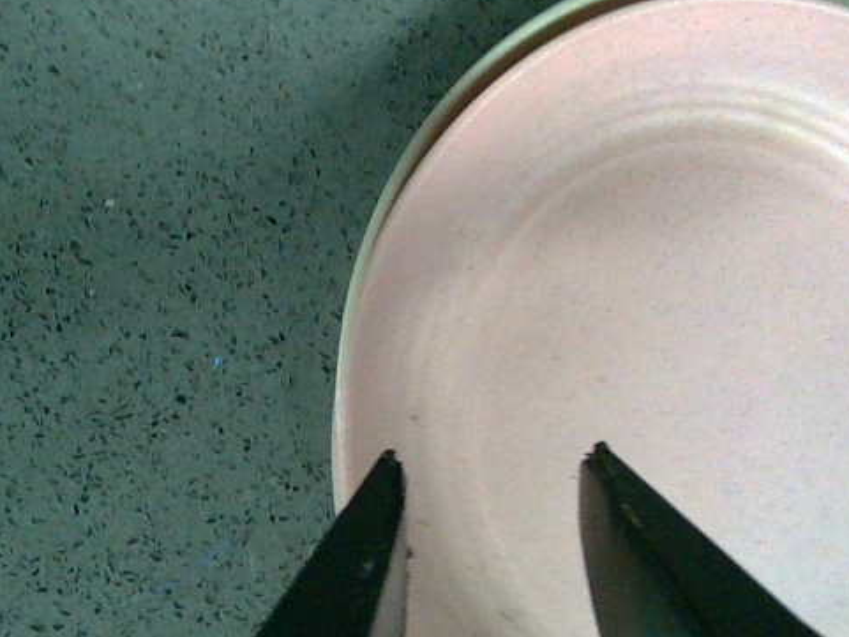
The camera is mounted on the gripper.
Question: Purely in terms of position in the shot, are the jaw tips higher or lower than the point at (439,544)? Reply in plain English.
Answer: The jaw tips are higher in the shot.

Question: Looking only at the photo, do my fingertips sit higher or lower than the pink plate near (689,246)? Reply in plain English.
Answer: The fingertips are lower in the photo.

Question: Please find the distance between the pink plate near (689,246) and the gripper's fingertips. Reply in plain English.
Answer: The pink plate is 0.128m away.

